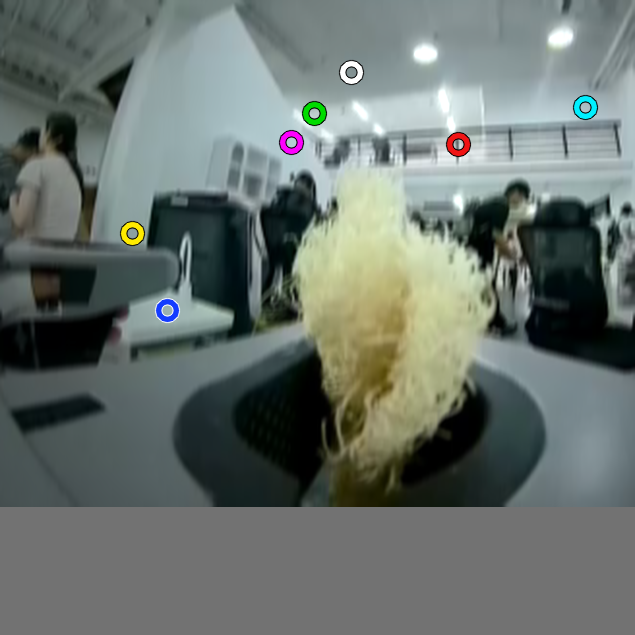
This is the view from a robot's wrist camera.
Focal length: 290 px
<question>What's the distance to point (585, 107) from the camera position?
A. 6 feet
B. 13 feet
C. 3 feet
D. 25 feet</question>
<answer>B. 13 feet</answer>
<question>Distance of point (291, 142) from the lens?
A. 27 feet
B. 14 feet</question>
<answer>B. 14 feet</answer>
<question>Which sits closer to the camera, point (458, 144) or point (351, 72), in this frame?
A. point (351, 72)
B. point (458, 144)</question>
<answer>B. point (458, 144)</answer>
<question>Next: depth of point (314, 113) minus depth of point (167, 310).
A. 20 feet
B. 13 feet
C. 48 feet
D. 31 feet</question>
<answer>A. 20 feet</answer>
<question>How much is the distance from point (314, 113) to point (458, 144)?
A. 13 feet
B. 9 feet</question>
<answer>A. 13 feet</answer>
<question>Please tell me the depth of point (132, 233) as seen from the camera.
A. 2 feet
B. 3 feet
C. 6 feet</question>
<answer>C. 6 feet</answer>
